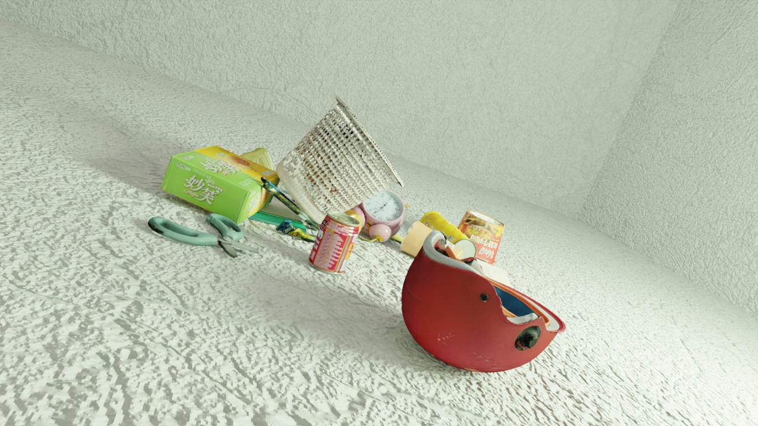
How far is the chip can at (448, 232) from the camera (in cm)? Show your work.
Edge pixels: (426, 212), (474, 257)
True span across the line of sight ≈ 16.6 cm
Span in the image = √((474 - 426)² + (257 - 212)²) = 66 px
Focal length ≈ 540 px
Distance from the camera = focal length × true span / span in the image = 540 × 16.6 / 66 = 135.8 cm
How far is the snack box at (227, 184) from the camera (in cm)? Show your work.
Edge pixels: (161, 184), (277, 184)
True span across the line of sight ≈ 22.5 cm
Span in the image = 277 - 161 = 116 px
Distance from the camera = focal length × true span / span in the image = 540 × 22.5 / 116 = 104.7 cm
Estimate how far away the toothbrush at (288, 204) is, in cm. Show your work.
Edge pixels: (261, 179), (316, 230)
True span across the line of sight ≈ 14.7 cm
Span in the image = √((316 - 261)² + (230 - 179)²) = 75 px
Distance from the camera = focal length × true span / span in the image = 540 × 14.7 / 75 = 105.8 cm
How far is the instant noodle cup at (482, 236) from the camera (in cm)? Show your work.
Edge pixels: (457, 227), (499, 244)
True span across the line of sight ≈ 12.0 cm
Span in the image = √((499 - 457)² + (244 - 227)²) = 45 px
Distance from the camera = focal length × true span / span in the image = 540 × 12.0 / 45 = 144.0 cm
